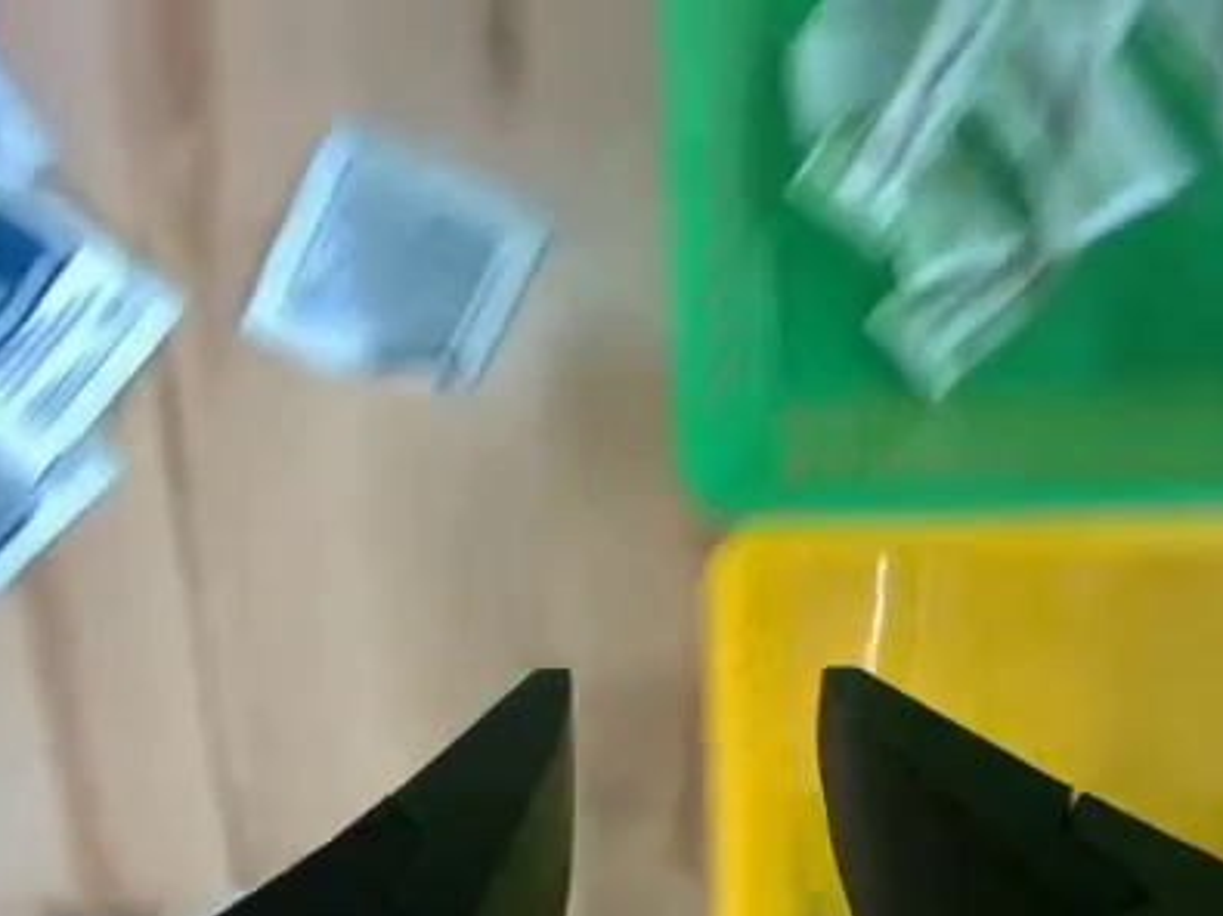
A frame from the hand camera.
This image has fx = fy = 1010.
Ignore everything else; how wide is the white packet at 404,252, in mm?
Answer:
51 millimeters
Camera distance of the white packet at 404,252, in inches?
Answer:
8.2 inches
